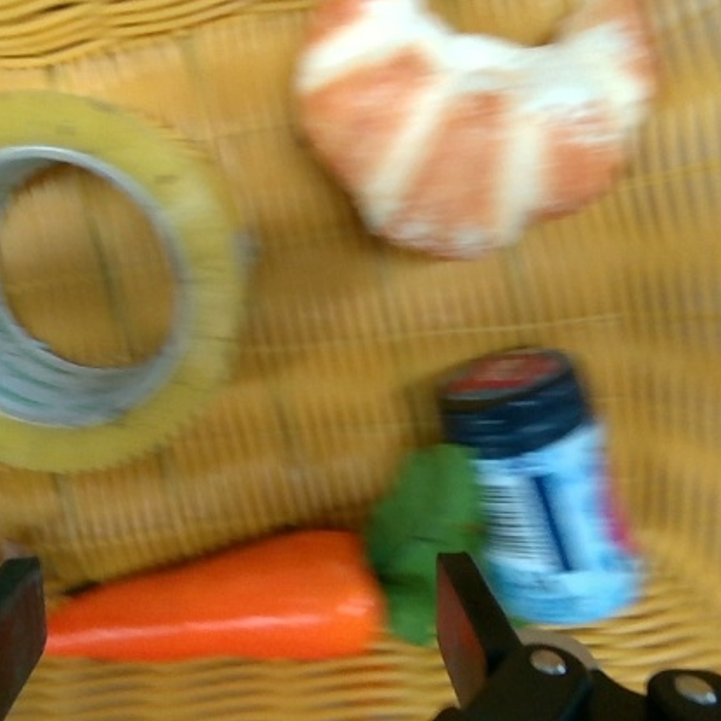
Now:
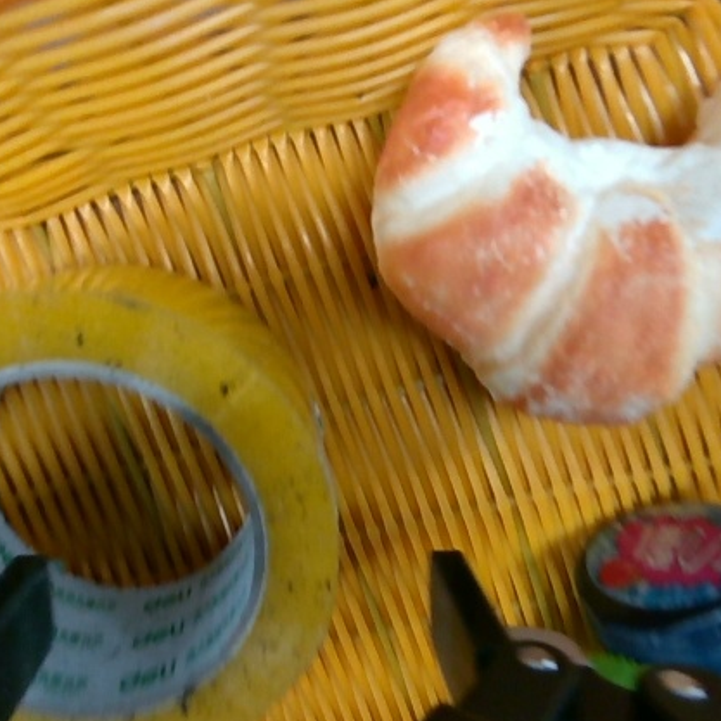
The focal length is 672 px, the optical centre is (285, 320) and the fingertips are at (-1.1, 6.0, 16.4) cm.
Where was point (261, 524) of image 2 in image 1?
[184, 286]
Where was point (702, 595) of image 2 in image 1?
[514, 395]
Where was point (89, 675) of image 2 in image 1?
[50, 402]
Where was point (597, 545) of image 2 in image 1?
[452, 375]
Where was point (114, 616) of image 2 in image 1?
[76, 378]
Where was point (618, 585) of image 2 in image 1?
[457, 395]
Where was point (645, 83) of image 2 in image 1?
[533, 3]
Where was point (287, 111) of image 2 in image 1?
out of view
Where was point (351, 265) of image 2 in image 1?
[287, 128]
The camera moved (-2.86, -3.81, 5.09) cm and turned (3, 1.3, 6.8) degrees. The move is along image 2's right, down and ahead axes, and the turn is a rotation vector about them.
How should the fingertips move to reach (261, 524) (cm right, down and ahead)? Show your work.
Same point in image 1: (184, 286)
Lens distortion: small
With the camera's turn undone = (184, 286) rotated by (-3, -1.3, -6.8) degrees = (167, 334)
Disparity in y = 334 - 524 = -190 px
Pixels from centre = 334 - 320 = 14 px
Depth = (focal length · move down - pixels from centre · move ahead) / disparity = (672 · (-3.81) - 14 · 5.09) / (-190) = (-2560.32 - 71.26) / (-190) = -2631.58 / (-190) = 13.9 cm
Right of the camera = (x - centre x) · depth / focal length = (261 - 285) · 13.9 / 672 = -0.5 cm
Down from the camera = (y - centre y) · depth / focal length = (524 - 320) · 13.9 / 672 = 4.2 cm
From the fingertips = (right, down, depth) - fingertips = (-0.5, 4.2, 13.9) - (-1.1, 6.0, 16.4) = (0.6, -1.8, -2.5) cm
Would the fingertips close on that exact spot? no
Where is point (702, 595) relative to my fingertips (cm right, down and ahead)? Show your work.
Same point in image 1: (514, 395)
Lens distortion: small
With the camera's turn undone = (514, 395) rotated by (-3, -1.3, -6.8) degrees = (508, 403)
Disparity in x = 508 - 702 = -194 px
Pixels from centre = 508 - 285 = 223 px
Depth = (focal length · move right - pixels from centre · move ahead) / disparity = (672 · (-2.86) - 223 · 5.09) / (-194) = (-1921.92 - 1135.07) / (-194) = -3056.99 / (-194) = 15.8 cm
Right of the camera ≈ 9.9 cm
Down from the camera ≈ 6.6 cm
From the fingertips = (right, down, depth) - fingertips = (9.9, 6.6, 15.8) - (-1.1, 6.0, 16.4) = (11.0, 0.6, -0.6) cm
Would the fingertips close on that exact spot? no
